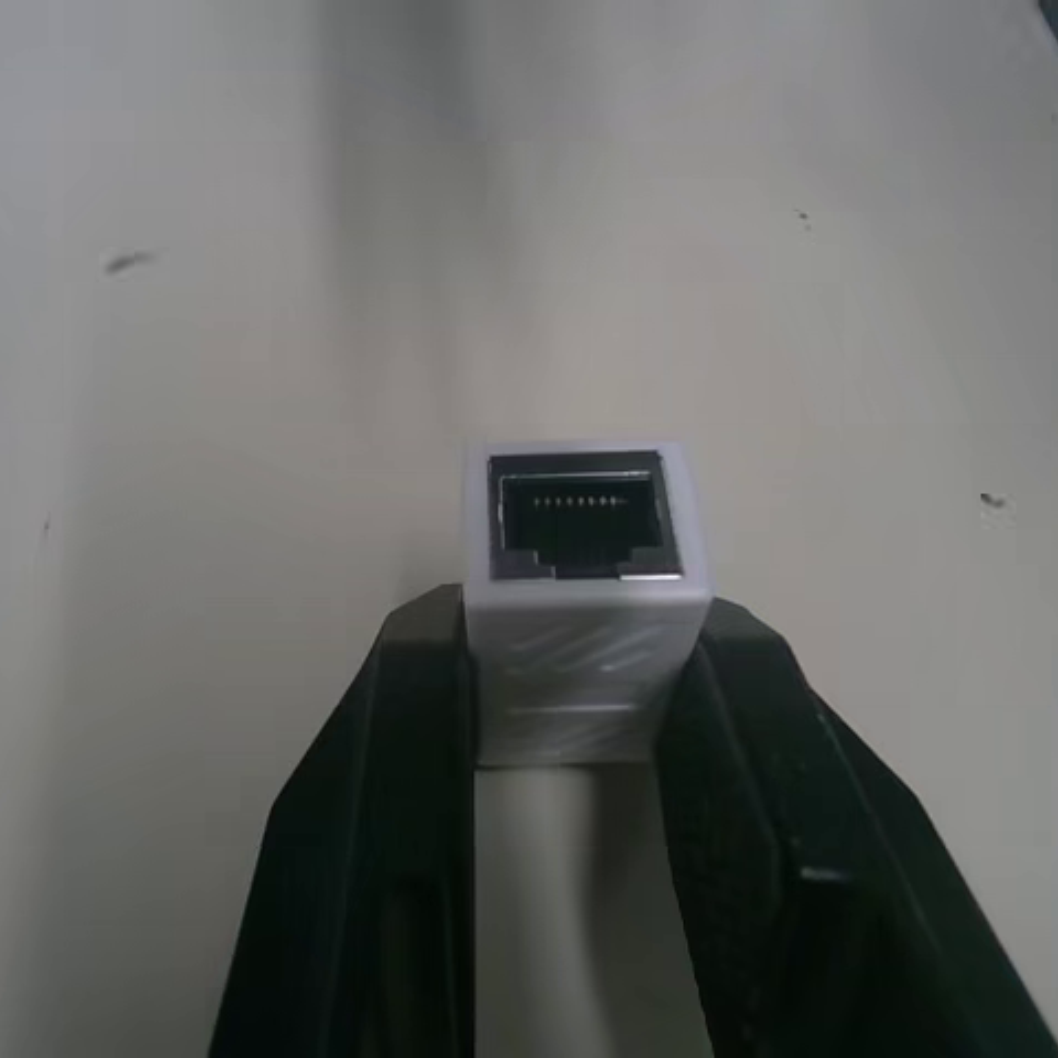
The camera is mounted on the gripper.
How far is the white coupler from me, looking through this camera? From the viewpoint of this photo, the white coupler is 7.5 centimetres away.
Does the white coupler surpass 1 centimetre in width? Yes.
